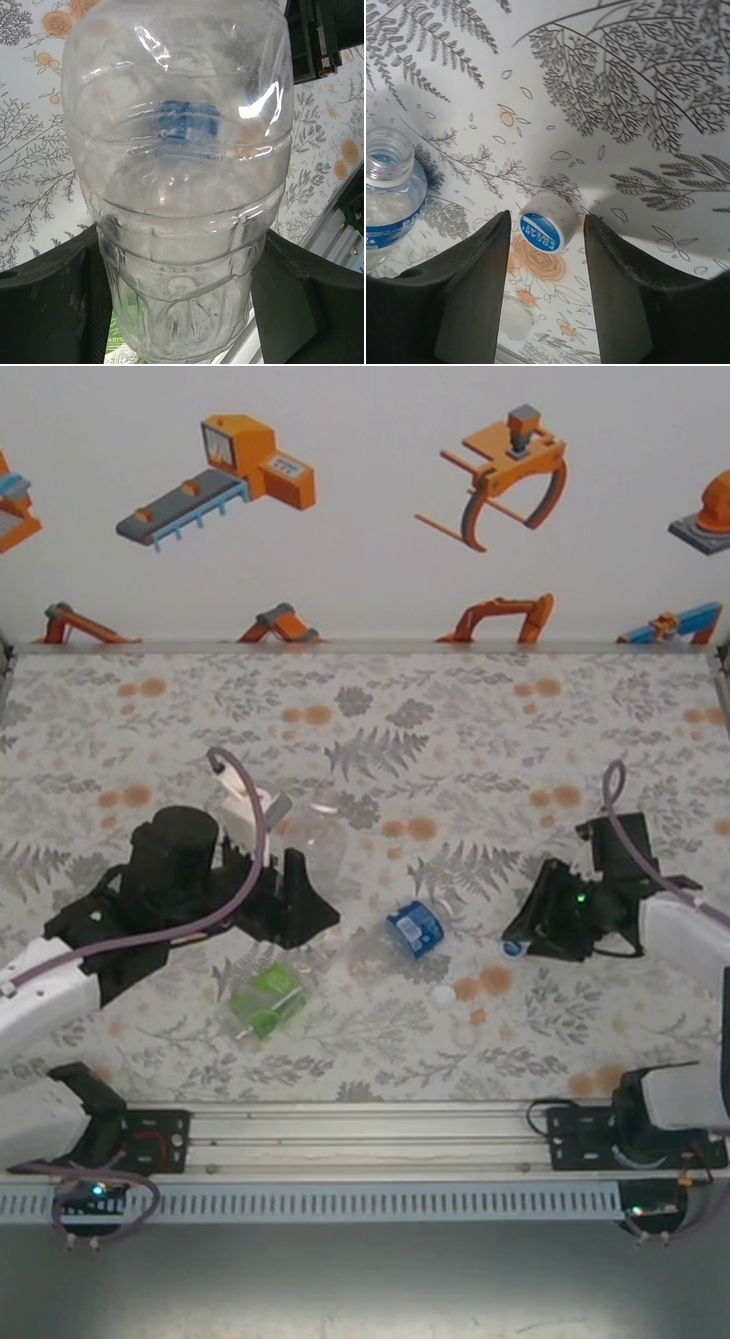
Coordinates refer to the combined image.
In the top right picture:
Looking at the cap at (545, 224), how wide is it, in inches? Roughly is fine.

I'd say 1 in.

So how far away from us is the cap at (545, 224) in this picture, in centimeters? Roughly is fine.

It's about 15 cm away.

